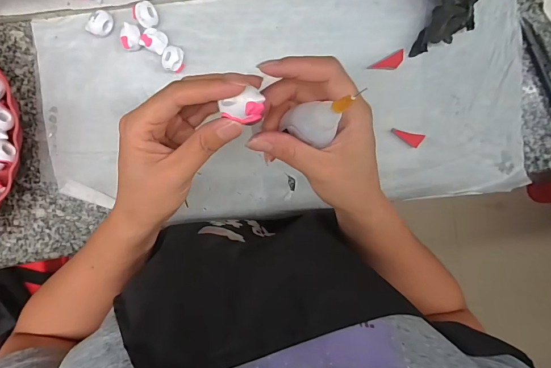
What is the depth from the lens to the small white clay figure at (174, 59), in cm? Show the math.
Edges: (172, 45), (172, 72)
Real span across the view ≈ 2.7 cm
Apparent span = 72 - 45 = 27 px
Focal length ≈ 340 px
Depth = focal length * real span / apparent span = 340 * 2.7 / 27 = 34.0 cm
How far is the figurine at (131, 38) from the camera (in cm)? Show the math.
Edges: (130, 23), (130, 51)
Real span across the view ≈ 2.8 cm
Apparent span = 51 - 23 = 28 px
Depth = focal length * real span / apparent span = 340 * 2.8 / 28 = 34.0 cm
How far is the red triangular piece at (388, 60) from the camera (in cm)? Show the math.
Edges: (369, 68), (403, 49)
Real span across the view ≈ 4.1 cm
Apparent span = sqrt((403 - 369)^2 + (68 - 49)^2) = 39 px
Depth = focal length * real span / apparent span = 340 * 4.1 / 39 = 35.7 cm
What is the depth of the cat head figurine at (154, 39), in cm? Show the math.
Edges: (141, 33), (166, 47)
Real span across the view ≈ 2.8 cm
Apparent span = sqrt((166 - 141)^2 + (47 - 33)^2) = 29 px
Depth = focal length * real span / apparent span = 340 * 2.8 / 29 = 32.8 cm
